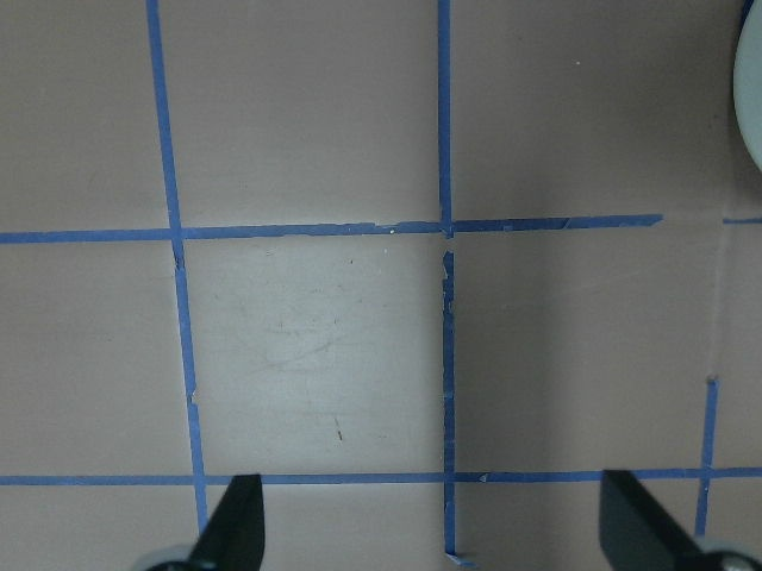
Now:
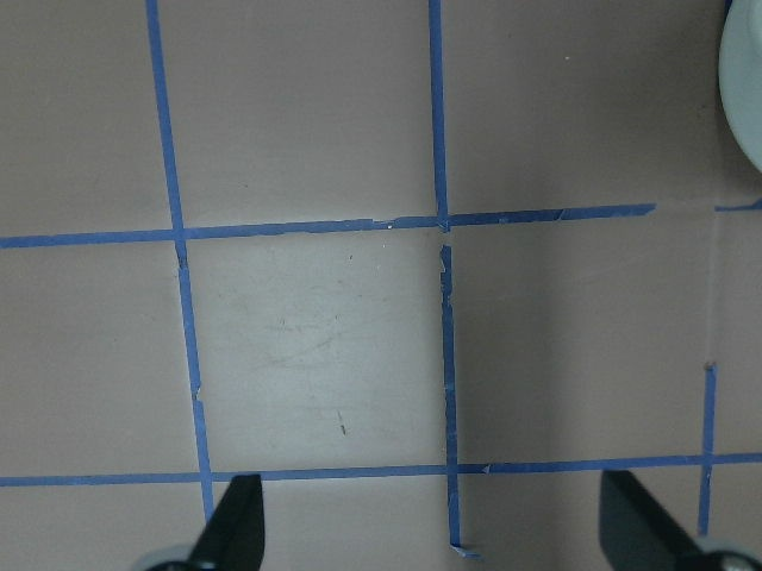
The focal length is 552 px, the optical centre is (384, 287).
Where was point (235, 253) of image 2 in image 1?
[233, 255]
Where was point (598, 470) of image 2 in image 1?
[596, 479]
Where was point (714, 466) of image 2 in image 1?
[713, 480]
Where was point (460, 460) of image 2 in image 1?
[457, 469]
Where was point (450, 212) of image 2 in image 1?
[454, 218]
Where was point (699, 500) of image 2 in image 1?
[696, 513]
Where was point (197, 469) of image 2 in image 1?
[190, 472]
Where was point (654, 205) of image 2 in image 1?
[661, 216]
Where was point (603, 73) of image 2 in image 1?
[614, 79]
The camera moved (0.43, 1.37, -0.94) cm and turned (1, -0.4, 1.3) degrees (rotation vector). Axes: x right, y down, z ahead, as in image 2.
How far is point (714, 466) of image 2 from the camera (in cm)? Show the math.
Same point in image 1: (713, 480)
Lens distortion: small
Corrected for the turn = (713, 480) rotated by (-1, 0.4, -1.3) degrees = (725, 484)
Shift in y = 484 - 466 = 18 px
Pixels from centre = 484 - 287 = 197 px
Depth = (focal length × move down - pixels from centre × move ahead) / shift = (552 × 1.37 - 197 × (-0.94)) / 18 = (756.24 - (-185.18)) / 18 = 941.42 / 18 = 52.3 cm
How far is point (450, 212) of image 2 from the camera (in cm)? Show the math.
Same point in image 1: (454, 218)
Lens distortion: small
Corrected for the turn = (454, 218) rotated by (-1, 0.4, -1.3) degrees = (456, 226)
Shift in y = 226 - 212 = 14 px
Pixels from centre = 226 - 287 = -61 px
Depth = (focal length × move down - pixels from centre × move ahead) / shift = (552 × 1.37 - (-61) × (-0.94)) / 14 = (756.24 - 57.34) / 14 = 698.9 / 14 = 49.9 cm
